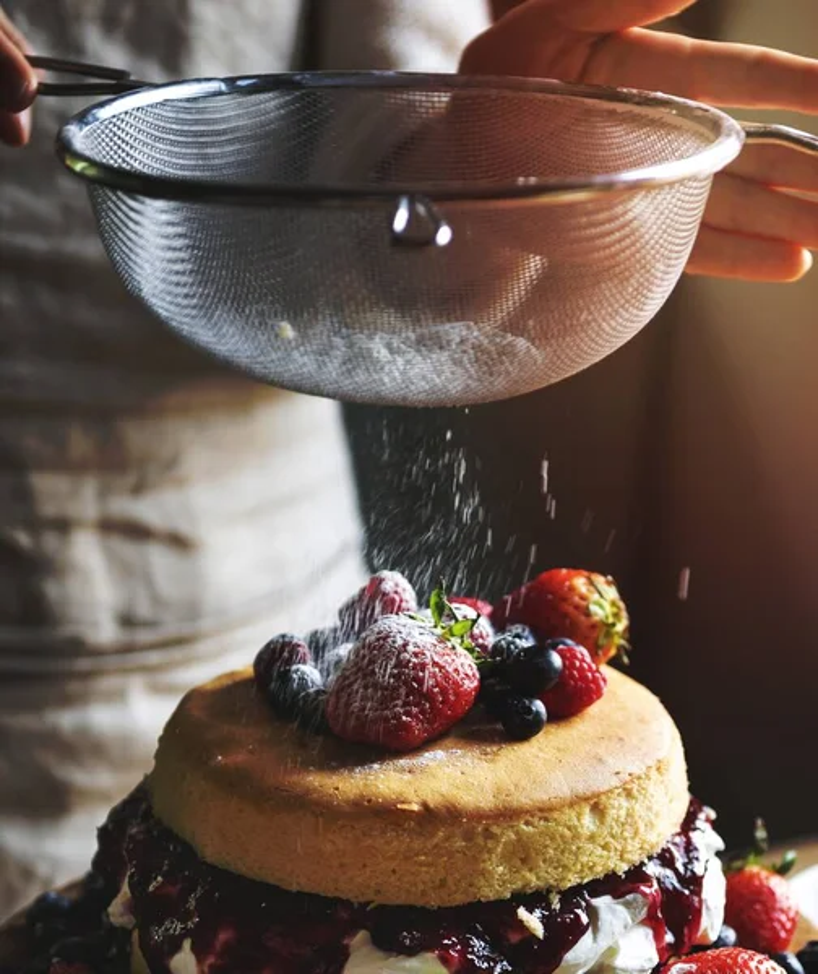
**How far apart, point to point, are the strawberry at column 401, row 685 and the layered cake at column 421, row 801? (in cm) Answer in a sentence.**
The strawberry at column 401, row 685 and the layered cake at column 421, row 801 are 3.5 cm apart.

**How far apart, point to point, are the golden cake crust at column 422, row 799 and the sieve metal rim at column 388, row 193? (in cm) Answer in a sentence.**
The golden cake crust at column 422, row 799 and the sieve metal rim at column 388, row 193 are 17.8 cm apart.

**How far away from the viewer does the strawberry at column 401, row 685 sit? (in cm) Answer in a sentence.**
The estimated depth of the strawberry at column 401, row 685 from the camera is 60.3 cm.

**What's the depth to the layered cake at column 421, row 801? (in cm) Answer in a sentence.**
The layered cake at column 421, row 801 appears at a camera distance of 59.3 cm.

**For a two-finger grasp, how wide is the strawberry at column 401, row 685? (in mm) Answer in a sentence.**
A gripper closing on the strawberry at column 401, row 685 needs an opening of about 38 mm.

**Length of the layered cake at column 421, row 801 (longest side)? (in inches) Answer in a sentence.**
The estimated length of the layered cake at column 421, row 801 is 6.9 in.

